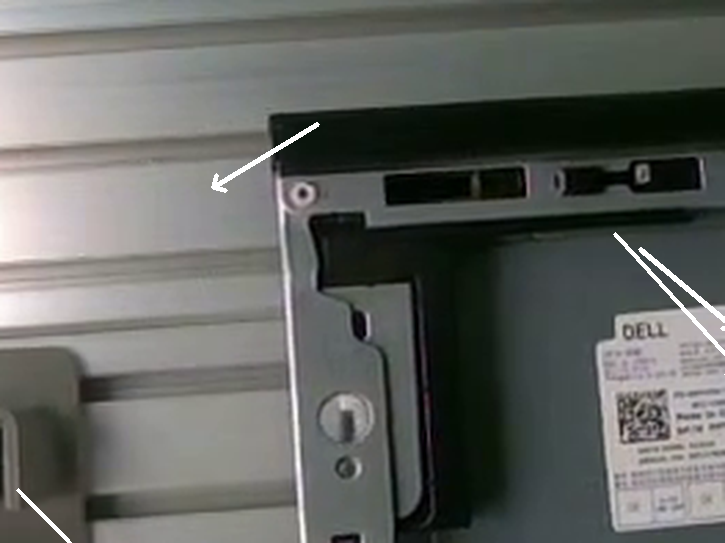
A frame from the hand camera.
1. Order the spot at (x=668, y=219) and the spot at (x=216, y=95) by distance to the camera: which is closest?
the spot at (x=668, y=219)
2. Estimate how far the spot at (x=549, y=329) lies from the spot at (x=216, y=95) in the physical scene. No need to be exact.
197mm
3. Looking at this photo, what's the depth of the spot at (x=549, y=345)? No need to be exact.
214mm
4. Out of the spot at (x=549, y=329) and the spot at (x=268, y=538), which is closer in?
the spot at (x=549, y=329)
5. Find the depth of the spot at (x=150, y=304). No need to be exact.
370mm
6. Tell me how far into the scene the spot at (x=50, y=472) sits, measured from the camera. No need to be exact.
352mm
